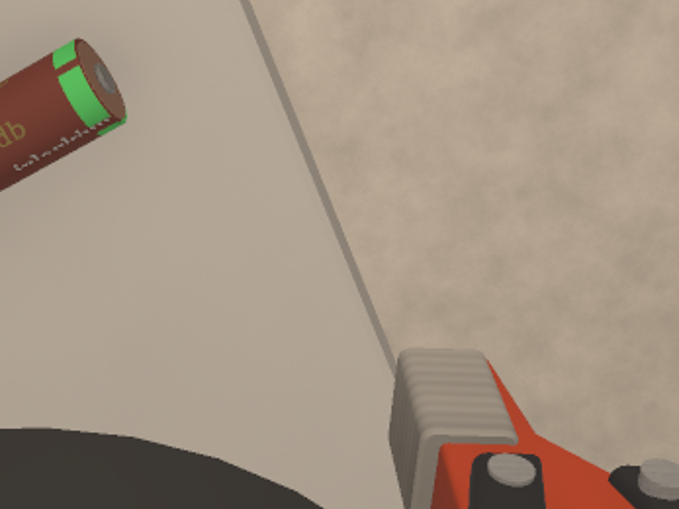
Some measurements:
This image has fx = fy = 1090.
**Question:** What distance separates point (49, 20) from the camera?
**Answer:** About 0.236m

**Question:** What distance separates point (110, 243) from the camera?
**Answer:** About 0.260m

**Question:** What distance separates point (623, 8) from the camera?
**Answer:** About 1.114m

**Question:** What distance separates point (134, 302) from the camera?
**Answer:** About 0.267m

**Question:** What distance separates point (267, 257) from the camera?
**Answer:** About 0.265m

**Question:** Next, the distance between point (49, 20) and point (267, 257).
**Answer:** About 0.076m

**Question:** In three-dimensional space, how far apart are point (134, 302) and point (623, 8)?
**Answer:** About 0.943m

